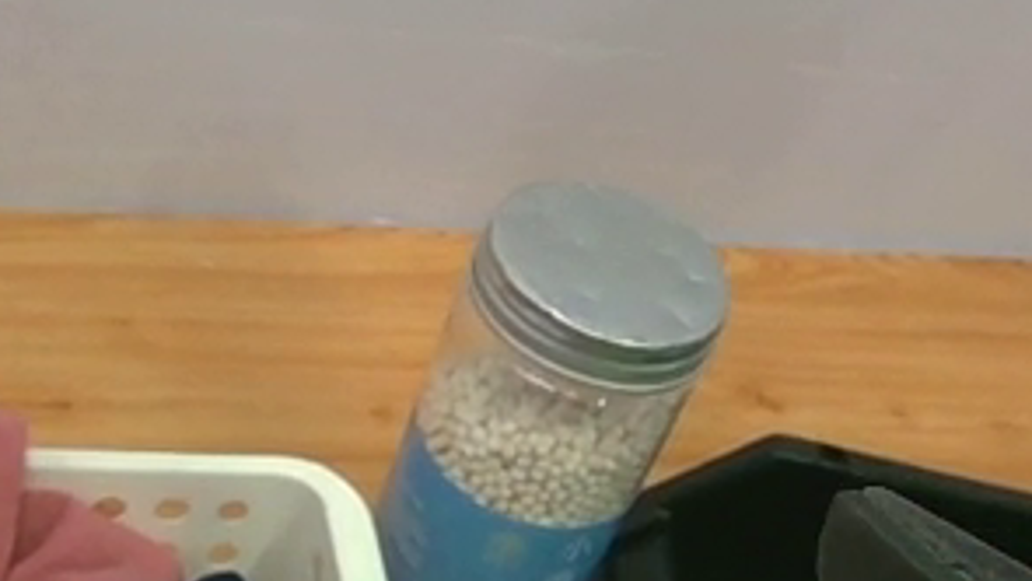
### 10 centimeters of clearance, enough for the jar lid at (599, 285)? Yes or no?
Yes

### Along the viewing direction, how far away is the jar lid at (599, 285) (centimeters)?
33.3

